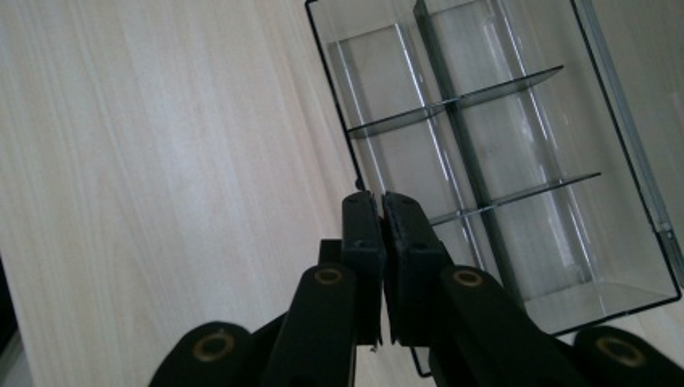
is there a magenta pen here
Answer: No
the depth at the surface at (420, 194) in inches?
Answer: 8
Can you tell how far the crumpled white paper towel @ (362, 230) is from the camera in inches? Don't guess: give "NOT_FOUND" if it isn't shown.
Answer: NOT_FOUND
